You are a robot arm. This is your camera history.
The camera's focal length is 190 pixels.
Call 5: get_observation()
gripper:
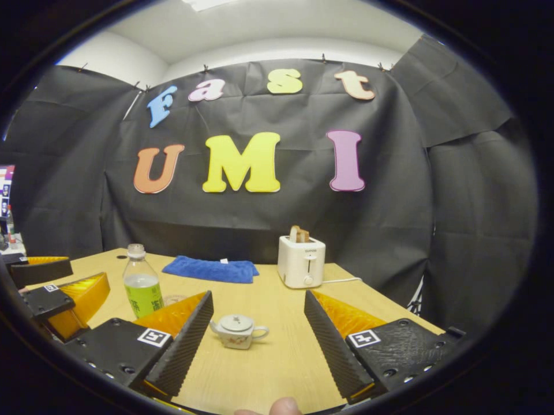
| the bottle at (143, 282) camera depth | 195 mm |
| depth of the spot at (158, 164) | 940 mm |
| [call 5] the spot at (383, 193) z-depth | 799 mm |
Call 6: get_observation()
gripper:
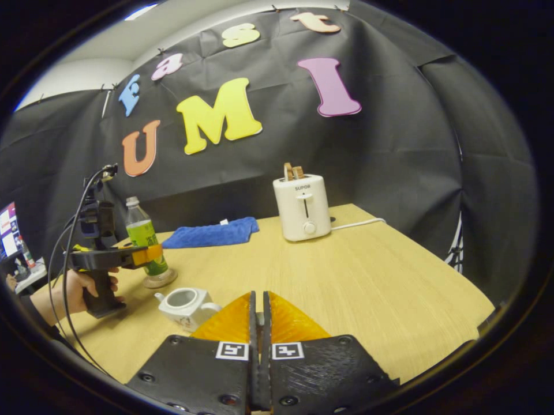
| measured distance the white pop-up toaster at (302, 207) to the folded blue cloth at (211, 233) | 347 mm |
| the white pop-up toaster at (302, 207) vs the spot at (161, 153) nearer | the white pop-up toaster at (302, 207) |
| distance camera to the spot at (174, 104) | 748 mm |
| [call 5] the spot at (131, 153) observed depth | 985 mm |
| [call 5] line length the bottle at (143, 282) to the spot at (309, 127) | 954 mm |
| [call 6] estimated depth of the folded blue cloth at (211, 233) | 625 mm |
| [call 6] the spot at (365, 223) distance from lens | 524 mm |
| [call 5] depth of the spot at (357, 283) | 597 mm |
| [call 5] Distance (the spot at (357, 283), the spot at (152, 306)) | 644 mm |
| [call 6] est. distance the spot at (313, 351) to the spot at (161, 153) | 1036 mm |
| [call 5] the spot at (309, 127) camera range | 871 mm |
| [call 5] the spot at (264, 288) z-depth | 558 mm |
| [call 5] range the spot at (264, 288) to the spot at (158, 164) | 966 mm |
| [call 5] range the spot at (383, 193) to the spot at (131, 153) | 1546 mm |
